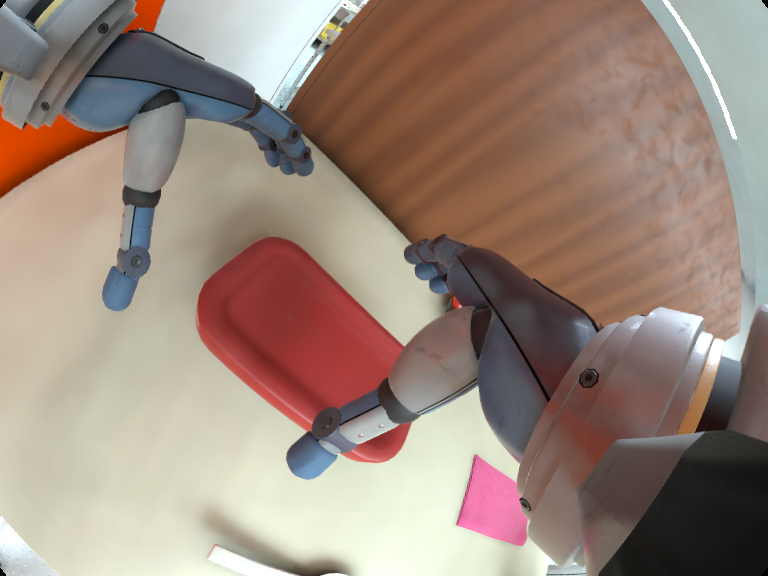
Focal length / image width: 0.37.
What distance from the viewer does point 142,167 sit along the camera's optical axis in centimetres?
7.3

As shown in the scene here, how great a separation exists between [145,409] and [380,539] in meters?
0.22

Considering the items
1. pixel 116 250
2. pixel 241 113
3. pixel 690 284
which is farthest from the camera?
pixel 690 284

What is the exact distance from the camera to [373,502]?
208 mm

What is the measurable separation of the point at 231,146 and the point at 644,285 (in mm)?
616

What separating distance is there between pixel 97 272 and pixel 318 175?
0.951 ft

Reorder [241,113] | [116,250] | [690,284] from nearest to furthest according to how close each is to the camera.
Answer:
[241,113] < [116,250] < [690,284]

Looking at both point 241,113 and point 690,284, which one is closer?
point 241,113

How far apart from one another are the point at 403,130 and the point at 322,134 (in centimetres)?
12.6

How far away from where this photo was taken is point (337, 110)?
0.35 meters

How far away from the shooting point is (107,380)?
12.0 centimetres

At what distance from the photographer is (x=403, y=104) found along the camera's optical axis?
1.044 ft

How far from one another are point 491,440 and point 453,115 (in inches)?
17.49

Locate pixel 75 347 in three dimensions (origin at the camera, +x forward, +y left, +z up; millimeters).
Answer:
(110, 210, -41)

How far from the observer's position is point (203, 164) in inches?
9.52

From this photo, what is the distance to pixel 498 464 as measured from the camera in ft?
1.12

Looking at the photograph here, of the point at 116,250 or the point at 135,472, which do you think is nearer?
the point at 135,472

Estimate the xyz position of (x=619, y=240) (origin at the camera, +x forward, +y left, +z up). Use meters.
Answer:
(0.307, -0.335, 0.068)

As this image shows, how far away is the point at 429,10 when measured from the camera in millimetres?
227

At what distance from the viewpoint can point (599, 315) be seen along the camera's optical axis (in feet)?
1.26

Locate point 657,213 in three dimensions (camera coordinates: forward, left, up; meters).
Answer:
(0.258, -0.379, 0.103)

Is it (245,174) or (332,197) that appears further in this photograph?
(332,197)

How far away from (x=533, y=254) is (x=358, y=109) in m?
0.32
